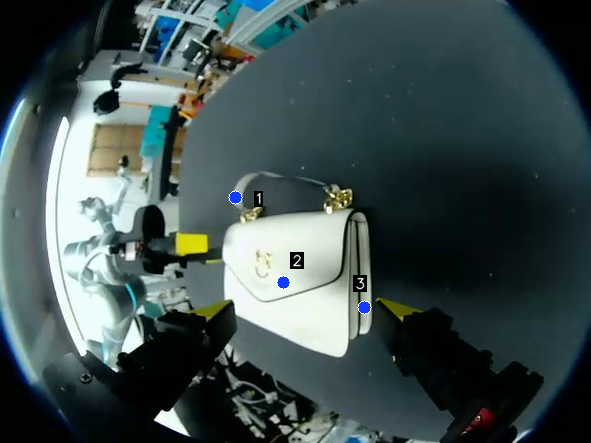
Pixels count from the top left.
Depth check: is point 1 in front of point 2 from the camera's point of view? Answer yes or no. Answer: no
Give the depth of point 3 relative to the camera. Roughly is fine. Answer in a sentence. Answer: Along the camera's viewing axis, point 3 is 177 mm out.
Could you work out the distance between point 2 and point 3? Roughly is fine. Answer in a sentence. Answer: Measured in 3D, the distance from point 2 to point 3 is 83 mm.
